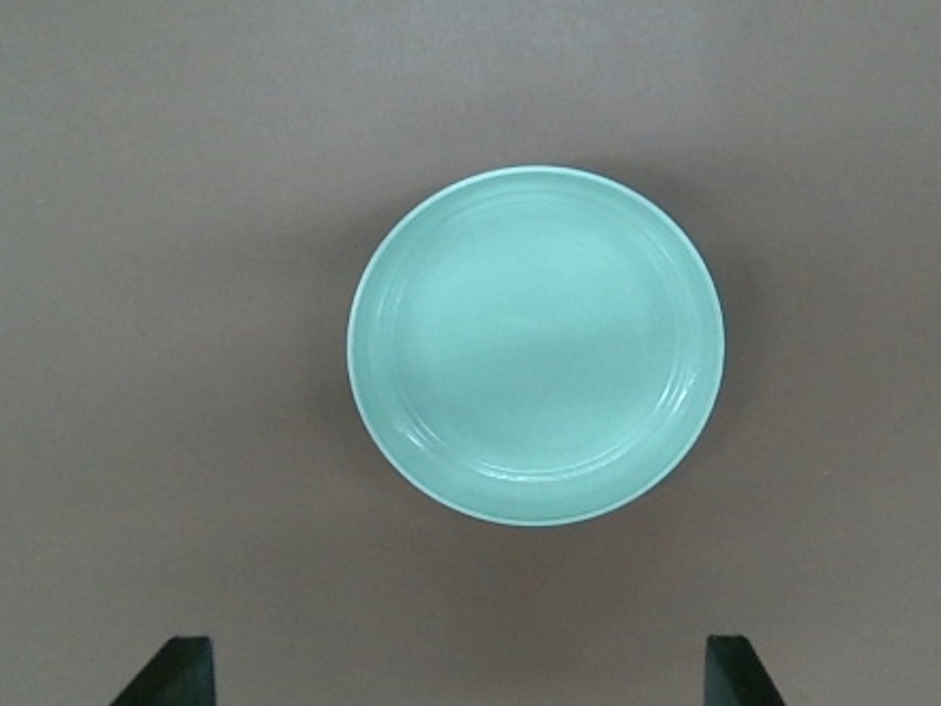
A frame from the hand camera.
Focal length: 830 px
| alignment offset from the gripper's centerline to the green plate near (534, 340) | right: 0.02 meters and up: 0.04 meters |
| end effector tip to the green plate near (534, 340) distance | 0.30 meters |
